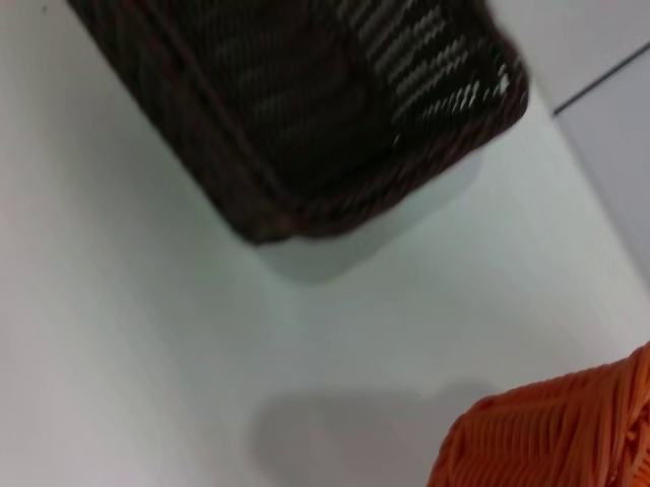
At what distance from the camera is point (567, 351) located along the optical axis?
46.3 centimetres

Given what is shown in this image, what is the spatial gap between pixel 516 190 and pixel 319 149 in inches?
6.59

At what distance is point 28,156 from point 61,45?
0.252 ft

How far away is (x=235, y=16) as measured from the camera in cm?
42.8

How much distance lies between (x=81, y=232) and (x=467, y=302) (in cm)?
24.9

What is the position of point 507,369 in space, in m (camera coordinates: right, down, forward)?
(0.120, 0.086, 0.424)

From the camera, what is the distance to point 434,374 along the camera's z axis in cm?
39.1

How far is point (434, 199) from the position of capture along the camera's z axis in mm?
440

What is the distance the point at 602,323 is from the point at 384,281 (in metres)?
0.207

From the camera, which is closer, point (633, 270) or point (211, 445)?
point (211, 445)

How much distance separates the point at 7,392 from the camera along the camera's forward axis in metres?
0.288

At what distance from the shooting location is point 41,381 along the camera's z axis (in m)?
0.294

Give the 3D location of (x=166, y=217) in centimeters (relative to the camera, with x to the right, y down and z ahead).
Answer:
(-9.3, -1.5, 34.5)

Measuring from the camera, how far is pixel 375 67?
1.515 feet

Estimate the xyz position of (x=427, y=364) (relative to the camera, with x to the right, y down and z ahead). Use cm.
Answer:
(6.0, 7.6, 39.1)

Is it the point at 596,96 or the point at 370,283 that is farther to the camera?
the point at 596,96

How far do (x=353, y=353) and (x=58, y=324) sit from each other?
0.163m

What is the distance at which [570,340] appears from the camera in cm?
46.7

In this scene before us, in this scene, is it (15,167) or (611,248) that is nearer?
(15,167)

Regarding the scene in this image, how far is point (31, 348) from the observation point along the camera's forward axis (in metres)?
0.296

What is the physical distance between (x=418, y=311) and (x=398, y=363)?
0.039 meters
